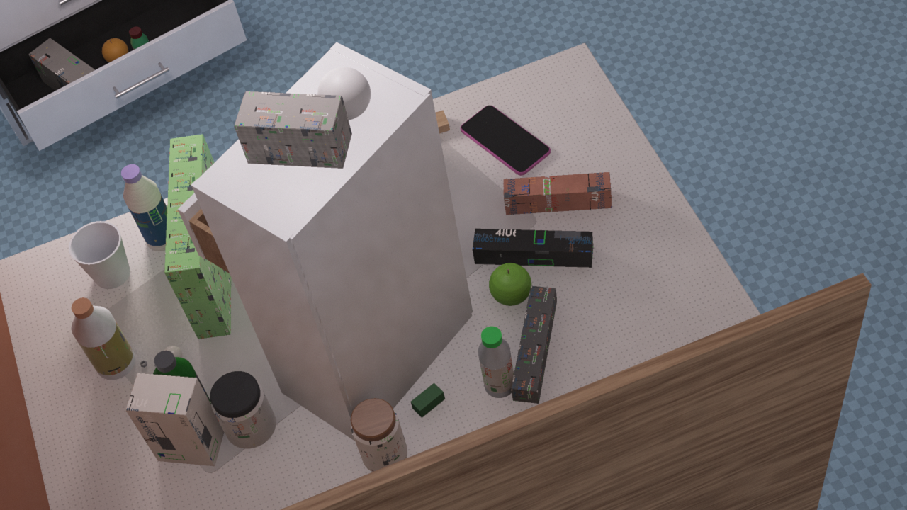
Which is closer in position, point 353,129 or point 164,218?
point 353,129

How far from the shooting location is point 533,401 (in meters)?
2.054

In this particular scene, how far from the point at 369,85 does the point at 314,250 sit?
21.8 cm

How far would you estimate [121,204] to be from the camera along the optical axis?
134.50 inches

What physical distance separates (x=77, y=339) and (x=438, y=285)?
56.2cm

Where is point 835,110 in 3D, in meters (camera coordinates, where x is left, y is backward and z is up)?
(-0.931, -3.331, 0.354)

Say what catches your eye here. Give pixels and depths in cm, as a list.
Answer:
- ball (347, 88): 167.6 cm
- phone (505, 139): 235.2 cm

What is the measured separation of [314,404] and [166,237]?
1.117 ft

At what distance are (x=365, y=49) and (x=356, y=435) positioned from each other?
6.139 feet

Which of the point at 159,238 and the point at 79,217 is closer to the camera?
the point at 159,238

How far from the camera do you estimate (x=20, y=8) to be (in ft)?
10.719

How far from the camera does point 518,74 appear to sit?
8.030 feet

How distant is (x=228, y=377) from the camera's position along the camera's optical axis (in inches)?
79.36

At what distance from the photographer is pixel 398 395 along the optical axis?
81.62 inches

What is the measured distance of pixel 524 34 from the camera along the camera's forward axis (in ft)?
11.801

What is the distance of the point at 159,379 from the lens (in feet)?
6.449

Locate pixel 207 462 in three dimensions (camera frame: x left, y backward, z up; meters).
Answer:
(0.370, -2.050, -0.312)

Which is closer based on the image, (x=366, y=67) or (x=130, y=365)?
(x=366, y=67)
